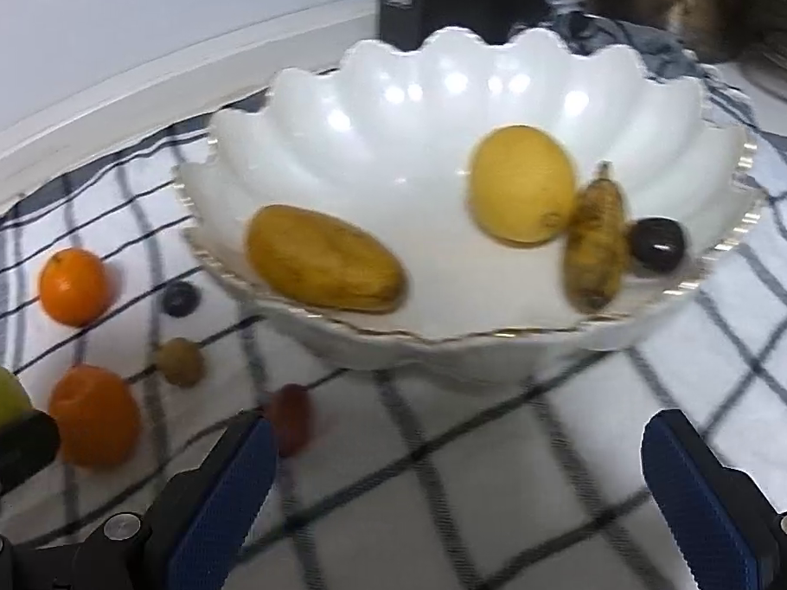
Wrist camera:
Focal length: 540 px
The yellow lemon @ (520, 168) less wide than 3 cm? no
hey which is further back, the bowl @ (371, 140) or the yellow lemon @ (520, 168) bowl
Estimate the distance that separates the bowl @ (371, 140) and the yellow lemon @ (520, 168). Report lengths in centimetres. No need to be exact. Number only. 14
